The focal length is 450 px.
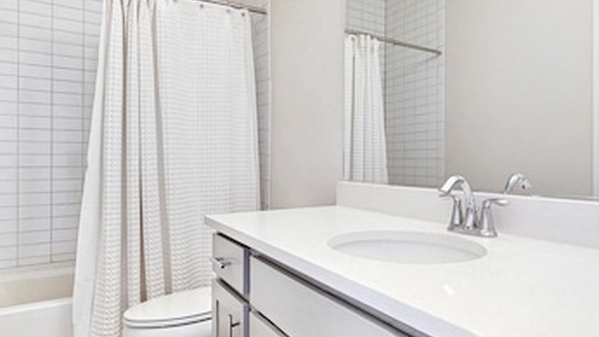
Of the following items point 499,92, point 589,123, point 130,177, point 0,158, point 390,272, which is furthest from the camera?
point 0,158

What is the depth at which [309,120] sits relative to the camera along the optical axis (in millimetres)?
2072

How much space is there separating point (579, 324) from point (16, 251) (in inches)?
115

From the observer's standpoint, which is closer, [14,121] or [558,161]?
[558,161]

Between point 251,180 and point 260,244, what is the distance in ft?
4.63

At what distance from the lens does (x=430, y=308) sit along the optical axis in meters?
0.56

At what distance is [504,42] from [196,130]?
1.63 m

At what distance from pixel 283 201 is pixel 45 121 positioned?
147cm

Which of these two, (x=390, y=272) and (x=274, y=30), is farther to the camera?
(x=274, y=30)

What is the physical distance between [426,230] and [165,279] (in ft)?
5.14

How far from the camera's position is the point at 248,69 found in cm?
248

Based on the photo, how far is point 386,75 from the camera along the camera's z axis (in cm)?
160

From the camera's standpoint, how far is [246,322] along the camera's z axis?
1211 millimetres

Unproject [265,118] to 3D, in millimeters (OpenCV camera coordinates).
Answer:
(-162, -277, 2540)

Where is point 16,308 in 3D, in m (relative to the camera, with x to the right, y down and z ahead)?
(-1.16, 0.59, 2.17)

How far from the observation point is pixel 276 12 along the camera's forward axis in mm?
2410

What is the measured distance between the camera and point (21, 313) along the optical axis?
2151 millimetres

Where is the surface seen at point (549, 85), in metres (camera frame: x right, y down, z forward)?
(0.60, -0.20, 0.98)

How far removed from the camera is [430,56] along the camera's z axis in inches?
54.2

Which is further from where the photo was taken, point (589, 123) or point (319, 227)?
point (319, 227)

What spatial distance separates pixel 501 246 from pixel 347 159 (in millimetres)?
935

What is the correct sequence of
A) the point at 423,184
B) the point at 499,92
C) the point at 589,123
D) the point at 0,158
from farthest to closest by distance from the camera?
the point at 0,158
the point at 423,184
the point at 499,92
the point at 589,123

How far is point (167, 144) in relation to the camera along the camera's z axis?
7.59 feet
